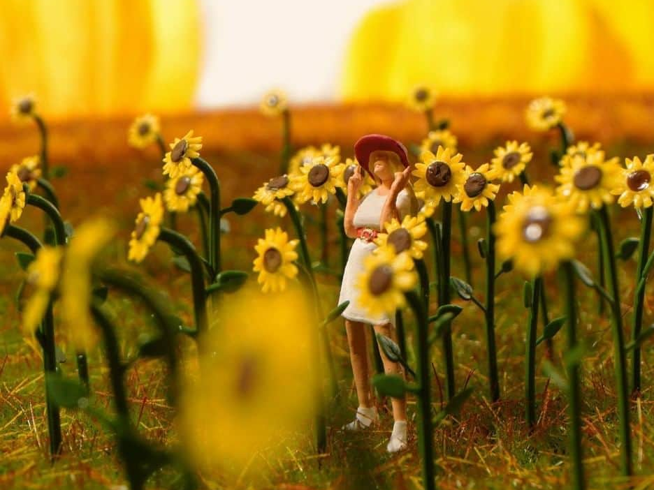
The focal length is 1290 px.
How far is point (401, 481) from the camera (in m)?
0.073
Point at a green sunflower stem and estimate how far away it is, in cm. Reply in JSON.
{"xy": [617, 342], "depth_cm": 7.1}
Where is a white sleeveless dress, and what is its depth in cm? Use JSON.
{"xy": [364, 251], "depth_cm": 7.7}
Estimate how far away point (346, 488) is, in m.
0.073
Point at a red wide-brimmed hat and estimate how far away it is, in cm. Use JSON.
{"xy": [378, 146], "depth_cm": 7.8}
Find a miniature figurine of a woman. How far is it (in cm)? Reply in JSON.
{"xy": [365, 233], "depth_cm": 7.8}
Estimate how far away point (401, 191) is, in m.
0.077
